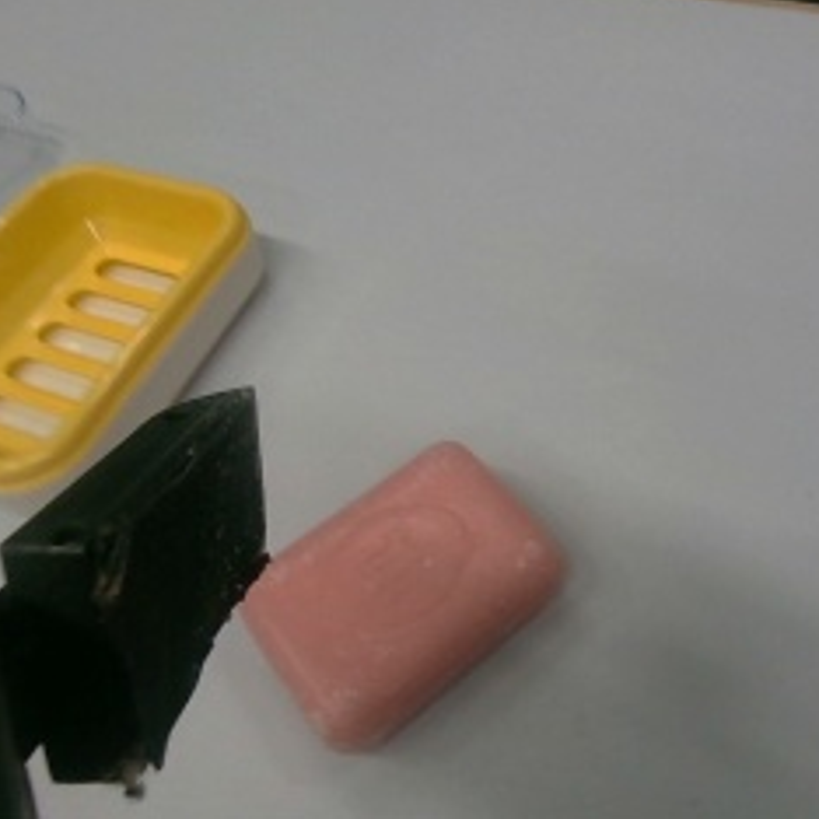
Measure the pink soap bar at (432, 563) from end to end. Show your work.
Real size ≈ 7.4 cm
Edges: (288, 684), (511, 498)
Size in the image = √((511 - 288)² + (684 - 498)²) = 290 px
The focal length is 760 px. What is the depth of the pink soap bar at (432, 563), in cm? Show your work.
Distance = focal length · real size / size in the image = 760 · 7.4 / 290 = 19.4 cm
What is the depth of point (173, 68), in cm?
39.6
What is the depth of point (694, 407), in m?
0.257
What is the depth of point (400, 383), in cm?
27.0
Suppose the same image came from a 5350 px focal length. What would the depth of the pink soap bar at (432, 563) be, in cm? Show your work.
Distance = focal length · real size / size in the image = 5350 · 7.4 / 290 = 136.5 cm
